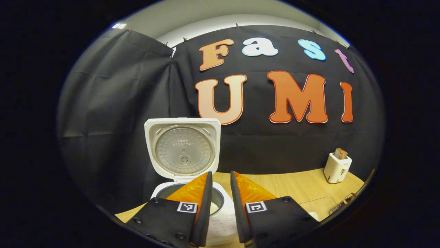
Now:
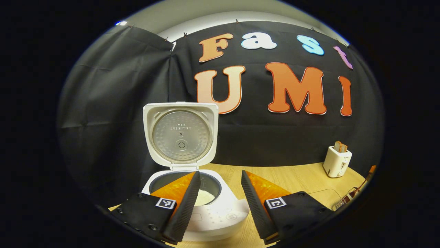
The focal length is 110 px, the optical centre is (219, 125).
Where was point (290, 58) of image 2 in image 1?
[292, 65]
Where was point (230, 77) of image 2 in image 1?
[231, 87]
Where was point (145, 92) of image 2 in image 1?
[146, 101]
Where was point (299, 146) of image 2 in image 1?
[300, 154]
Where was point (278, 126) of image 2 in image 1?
[280, 136]
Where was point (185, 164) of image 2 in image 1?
[188, 176]
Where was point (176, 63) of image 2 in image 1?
[177, 70]
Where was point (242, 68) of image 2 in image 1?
[244, 77]
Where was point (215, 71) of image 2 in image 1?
[216, 80]
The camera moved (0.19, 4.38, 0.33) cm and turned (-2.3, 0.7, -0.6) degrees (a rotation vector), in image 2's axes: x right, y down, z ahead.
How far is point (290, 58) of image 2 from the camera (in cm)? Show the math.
Same point in image 1: (292, 65)
Lens distortion: too large to triangulate
Estimated depth ≈ 43.5 cm
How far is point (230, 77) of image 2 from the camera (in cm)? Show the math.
Same point in image 1: (231, 87)
Lens distortion: too large to triangulate
Estimated depth ≈ 59.2 cm
